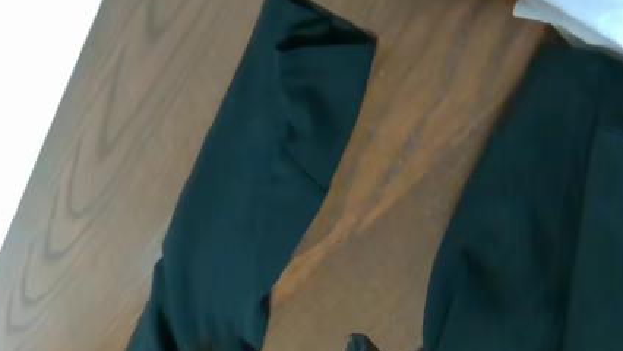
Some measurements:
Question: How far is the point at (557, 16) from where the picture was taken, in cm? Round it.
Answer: 21

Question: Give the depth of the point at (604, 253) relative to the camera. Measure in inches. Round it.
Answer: 8

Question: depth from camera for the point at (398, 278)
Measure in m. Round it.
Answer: 0.28

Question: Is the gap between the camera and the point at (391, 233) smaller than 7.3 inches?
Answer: no

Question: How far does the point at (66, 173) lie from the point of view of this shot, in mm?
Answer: 525

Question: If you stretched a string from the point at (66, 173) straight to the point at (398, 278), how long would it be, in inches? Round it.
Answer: 16

